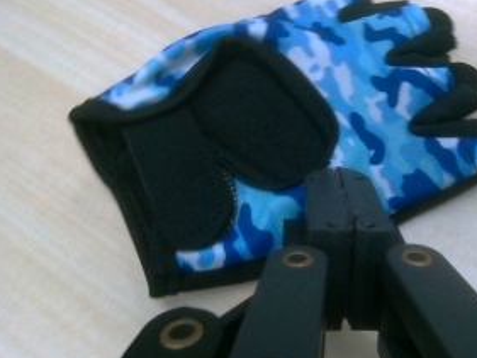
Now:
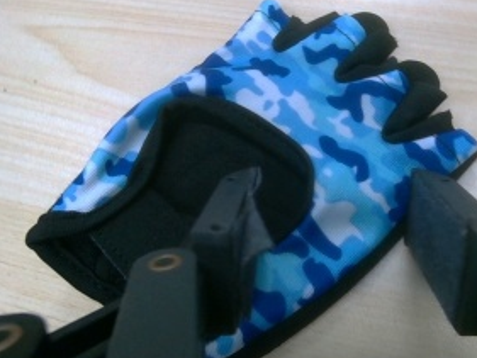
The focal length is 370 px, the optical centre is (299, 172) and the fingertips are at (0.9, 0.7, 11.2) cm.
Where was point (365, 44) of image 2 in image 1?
[425, 36]
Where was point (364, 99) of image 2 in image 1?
[403, 86]
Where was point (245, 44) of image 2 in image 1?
[312, 7]
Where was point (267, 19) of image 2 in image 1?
out of view
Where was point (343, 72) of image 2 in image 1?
[394, 55]
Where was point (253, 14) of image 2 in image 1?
out of view
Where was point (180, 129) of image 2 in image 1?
[229, 64]
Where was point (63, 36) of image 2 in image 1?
out of view
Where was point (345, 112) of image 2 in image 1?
[382, 95]
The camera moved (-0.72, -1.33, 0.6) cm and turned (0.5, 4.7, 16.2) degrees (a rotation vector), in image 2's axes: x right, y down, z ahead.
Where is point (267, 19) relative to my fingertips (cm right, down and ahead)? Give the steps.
In image 1: out of view, so can't triangulate
Depth by eye ≈ 13.1 cm
Right of the camera = (x - centre x) × depth / focal length = (267 - 299) × 13.1 / 370 = -1.1 cm
Down from the camera = (y - centre y) × depth / focal length = (19 - 172) × 13.1 / 370 = -5.4 cm
Offset = (right, down, depth) - fingertips = (-1.1, -5.4, 13.1) - (0.9, 0.7, 11.2) = (-2.0, -6.1, 1.9) cm
Is that point where the fingertips would close? no
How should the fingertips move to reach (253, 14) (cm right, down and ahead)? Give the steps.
In image 1: out of view, so can't triangulate
Depth by eye ≈ 13.4 cm
Right of the camera = (x - centre x) × depth / focal length = (253 - 299) × 13.4 / 370 = -1.7 cm
Down from the camera = (y - centre y) × depth / focal length = (14 - 172) × 13.4 / 370 = -5.7 cm
Offset = (right, down, depth) - fingertips = (-1.7, -5.7, 13.4) - (0.9, 0.7, 11.2) = (-2.6, -6.4, 2.2) cm
Is that point where the fingertips would close? no
